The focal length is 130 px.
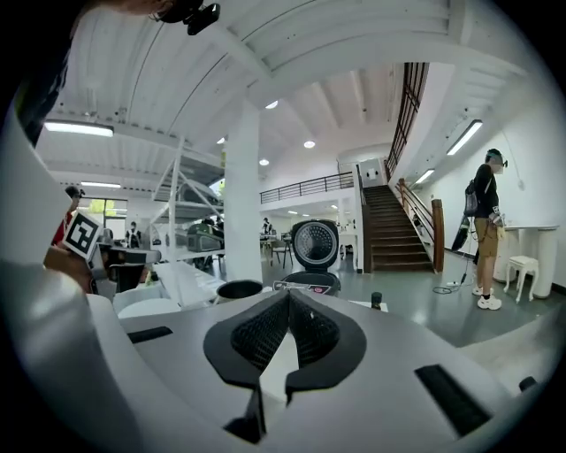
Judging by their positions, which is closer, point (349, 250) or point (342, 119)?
point (349, 250)

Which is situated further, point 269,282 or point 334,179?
point 334,179

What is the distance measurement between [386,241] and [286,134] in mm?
5905

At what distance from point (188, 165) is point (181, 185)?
25.0 cm

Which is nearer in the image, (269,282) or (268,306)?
(268,306)

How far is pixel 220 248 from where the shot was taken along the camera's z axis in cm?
116.0

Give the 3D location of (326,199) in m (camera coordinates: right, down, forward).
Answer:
(1.747, -1.215, 6.107)

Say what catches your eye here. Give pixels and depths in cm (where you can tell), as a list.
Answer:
- cooker (310, 281)
- pot (240, 288): 68.9 cm

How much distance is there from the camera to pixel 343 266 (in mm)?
2827

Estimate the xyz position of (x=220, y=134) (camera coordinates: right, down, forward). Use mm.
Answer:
(-971, -1283, 1536)

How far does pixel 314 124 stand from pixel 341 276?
5947 mm

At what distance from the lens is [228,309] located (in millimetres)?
71

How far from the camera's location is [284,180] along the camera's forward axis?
281.61 inches

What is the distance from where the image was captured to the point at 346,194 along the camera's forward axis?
224.47 inches

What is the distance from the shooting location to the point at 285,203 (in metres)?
7.170

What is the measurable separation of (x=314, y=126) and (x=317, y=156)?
1.439 metres

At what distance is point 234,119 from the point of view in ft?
3.778

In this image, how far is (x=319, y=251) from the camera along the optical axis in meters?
0.707
